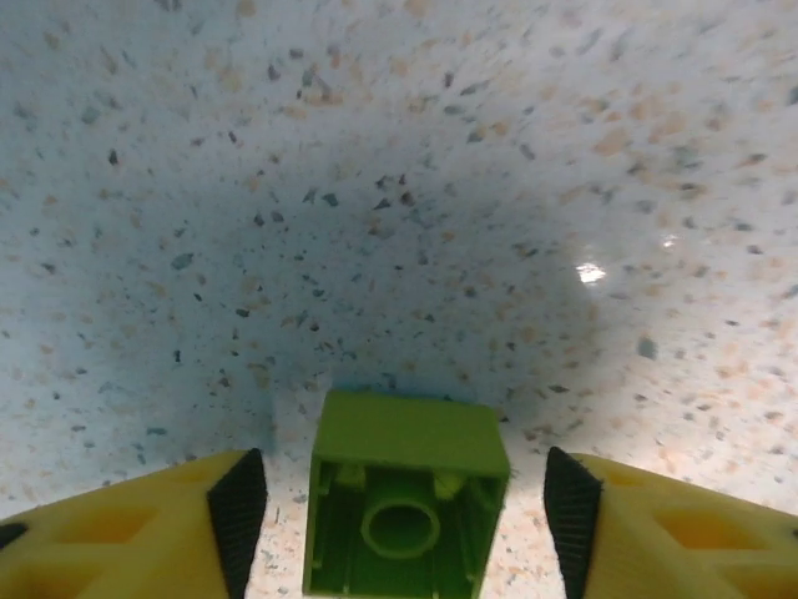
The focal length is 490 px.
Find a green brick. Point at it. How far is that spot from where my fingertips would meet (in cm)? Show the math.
Where the fingertips would meet: pixel (405, 477), depth: about 9.3 cm
Green brick: pixel (412, 471), depth: about 8.5 cm
Forward = object depth - fingertip depth = 8.5 - 9.3 = -0.8 cm
Right of the fingertips: about 0.1 cm
Down from the fingertips: about -0.4 cm
Total distance = sqrt(forward^2 + right^2 + down^2) = sqrt((-0.8)^2 + 0.1^2 + (-0.4)^2) = 0.9 cm
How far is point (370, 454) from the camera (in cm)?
7.9
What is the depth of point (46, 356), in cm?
9.4
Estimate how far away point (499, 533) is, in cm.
11.1
